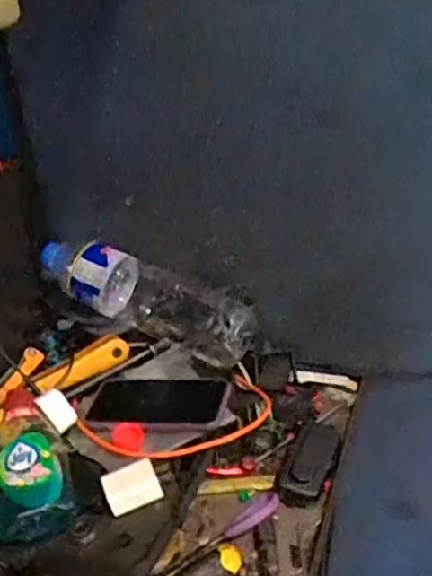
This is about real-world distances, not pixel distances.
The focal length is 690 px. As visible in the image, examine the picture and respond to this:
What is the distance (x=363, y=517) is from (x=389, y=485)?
0.269 feet

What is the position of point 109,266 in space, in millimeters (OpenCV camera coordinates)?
(-122, -24, 788)

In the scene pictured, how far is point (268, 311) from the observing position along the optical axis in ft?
2.800

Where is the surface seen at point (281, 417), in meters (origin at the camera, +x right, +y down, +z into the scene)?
(0.079, 0.157, 0.818)

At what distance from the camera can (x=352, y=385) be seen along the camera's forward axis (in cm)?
84.5

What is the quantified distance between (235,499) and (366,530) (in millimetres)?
402

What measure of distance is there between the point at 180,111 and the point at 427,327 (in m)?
0.358

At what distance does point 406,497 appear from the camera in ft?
3.202

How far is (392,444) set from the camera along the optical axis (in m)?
0.926

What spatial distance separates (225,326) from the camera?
0.751 metres

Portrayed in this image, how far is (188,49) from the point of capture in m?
0.606

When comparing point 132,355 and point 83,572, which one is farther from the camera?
point 132,355

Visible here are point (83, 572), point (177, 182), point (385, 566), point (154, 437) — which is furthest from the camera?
point (385, 566)

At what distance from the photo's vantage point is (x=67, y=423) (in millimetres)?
714

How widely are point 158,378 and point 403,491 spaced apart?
43.5 cm

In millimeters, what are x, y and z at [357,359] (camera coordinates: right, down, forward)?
(177, 90, 851)

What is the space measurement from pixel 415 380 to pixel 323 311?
0.149 metres

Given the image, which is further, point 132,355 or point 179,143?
point 132,355

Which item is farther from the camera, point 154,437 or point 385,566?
point 385,566

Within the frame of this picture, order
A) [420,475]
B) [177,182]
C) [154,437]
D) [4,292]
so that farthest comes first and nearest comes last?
[420,475], [4,292], [177,182], [154,437]

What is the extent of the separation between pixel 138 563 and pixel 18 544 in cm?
11.2

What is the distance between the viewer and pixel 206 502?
28.15 inches

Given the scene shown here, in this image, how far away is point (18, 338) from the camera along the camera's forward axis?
0.839m
